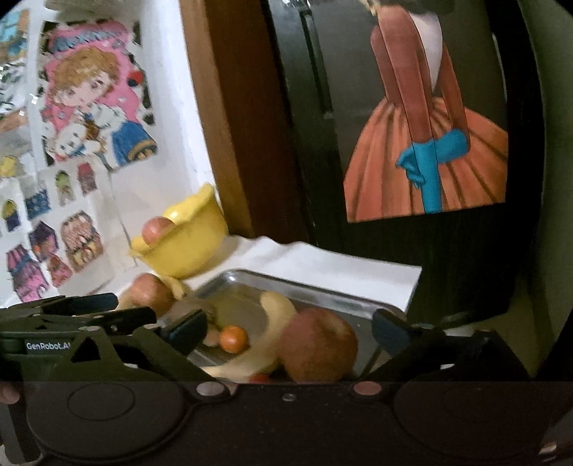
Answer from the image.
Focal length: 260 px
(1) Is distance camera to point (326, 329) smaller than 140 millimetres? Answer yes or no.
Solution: no
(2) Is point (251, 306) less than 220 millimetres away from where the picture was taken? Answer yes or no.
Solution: no
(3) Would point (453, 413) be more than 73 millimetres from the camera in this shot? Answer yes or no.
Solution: no
